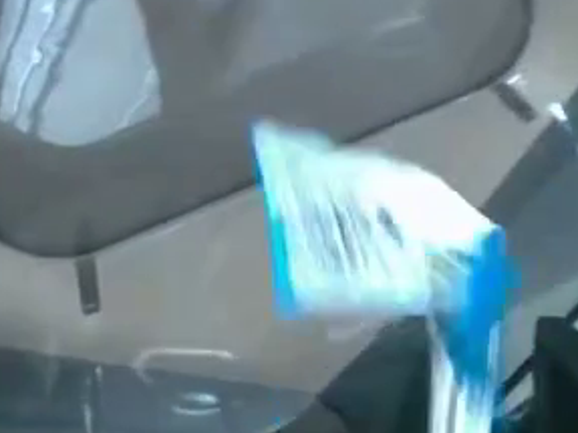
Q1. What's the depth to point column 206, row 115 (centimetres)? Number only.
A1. 19.9

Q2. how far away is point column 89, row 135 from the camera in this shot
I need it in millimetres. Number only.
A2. 195

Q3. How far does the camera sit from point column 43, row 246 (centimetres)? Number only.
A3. 21.1

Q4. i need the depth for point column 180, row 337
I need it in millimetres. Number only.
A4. 253

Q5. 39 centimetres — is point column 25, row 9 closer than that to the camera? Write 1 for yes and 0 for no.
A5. 1

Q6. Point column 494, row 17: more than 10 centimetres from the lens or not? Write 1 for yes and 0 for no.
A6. 1

